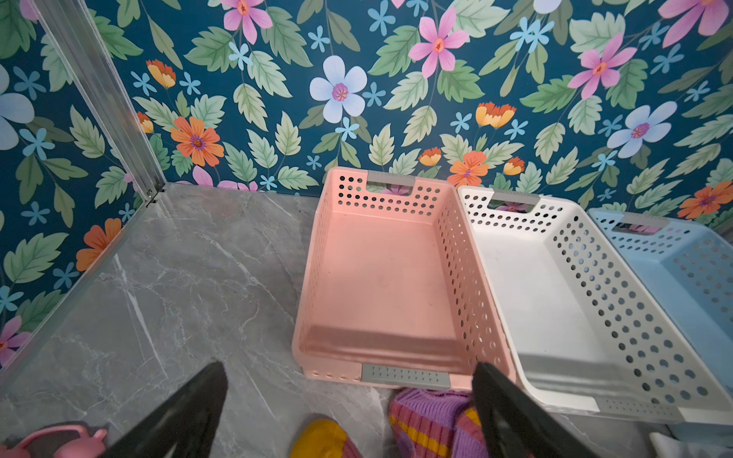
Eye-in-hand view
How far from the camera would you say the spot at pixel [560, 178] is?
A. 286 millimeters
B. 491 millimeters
B. 491 millimeters
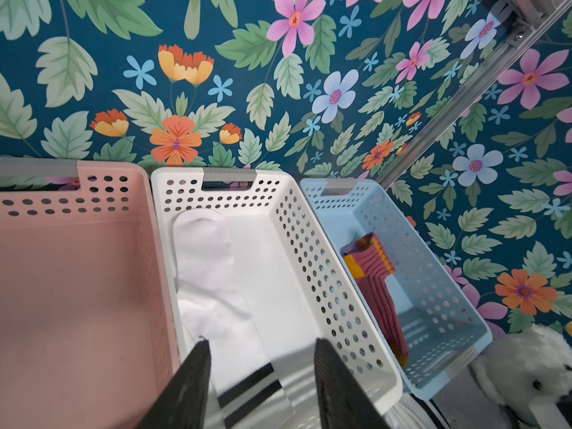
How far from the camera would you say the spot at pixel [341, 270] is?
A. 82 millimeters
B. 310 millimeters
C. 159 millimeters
B. 310 millimeters
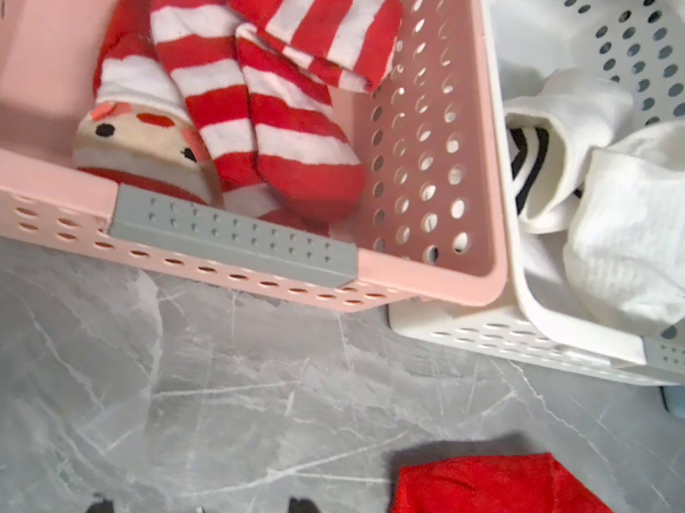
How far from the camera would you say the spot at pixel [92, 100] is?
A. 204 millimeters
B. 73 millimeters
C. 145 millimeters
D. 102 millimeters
A. 204 millimeters
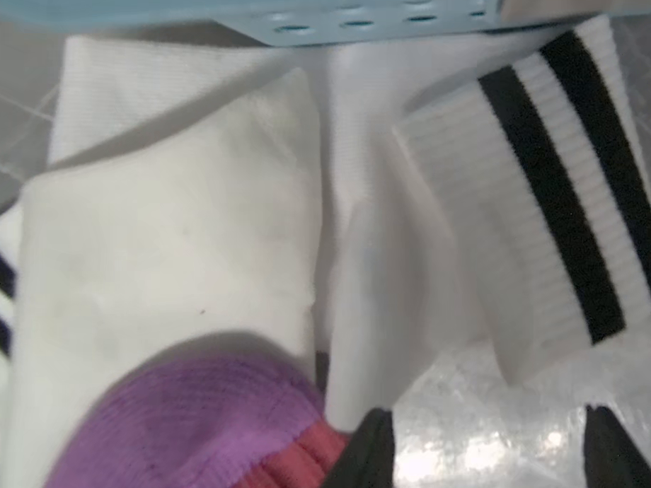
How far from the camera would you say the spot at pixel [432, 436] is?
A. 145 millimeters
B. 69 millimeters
A. 145 millimeters
